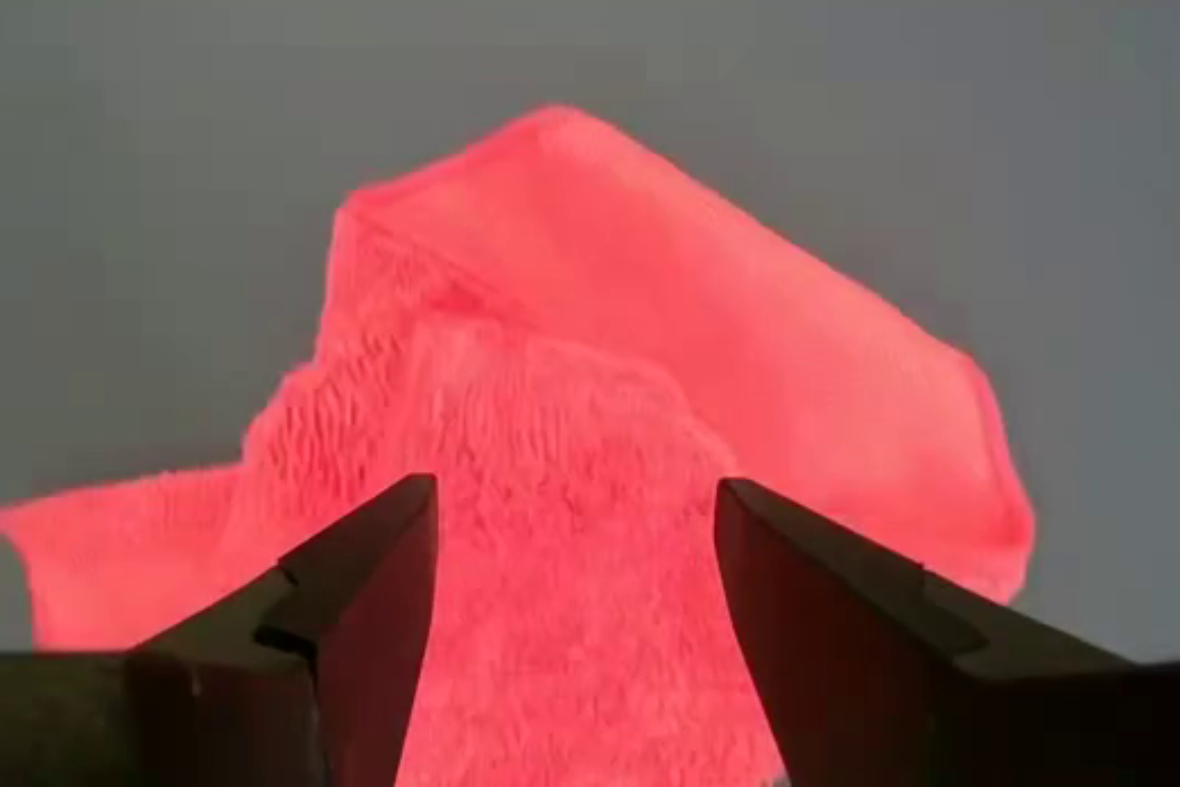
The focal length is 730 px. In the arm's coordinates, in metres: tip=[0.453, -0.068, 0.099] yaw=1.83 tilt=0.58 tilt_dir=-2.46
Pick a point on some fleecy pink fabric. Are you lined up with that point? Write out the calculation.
Fleecy pink fabric: pixel (595, 349)
Going straight down, the gripper lands at: (632, 505)
Gap right in the picture ≈ -0.008 m
Gap up in the picture ≈ 0.040 m
Picture right, in the arm's axes = (cos(yaw), sin(yaw)) = (cos(1.83), sin(1.83)) = (-0.256, 0.967)
Picture up, in the arm's axes = (-sin(yaw), cos(yaw)) = (-0.967, -0.256)
Move = gap right × picture right + gap up × picture up = -0.008 × (-0.256, 0.967) + 0.040 × (-0.967, -0.256) = (-0.037, -0.018) m
Goal = tip + move = (0.453, -0.068) + (-0.037, -0.018) = (0.416, -0.086) m
Distance to move = √((-0.037)² + (-0.018)²) = 0.041 m
Lined up (within 0.02 m)? 0.041 ≥ 0.02, so no
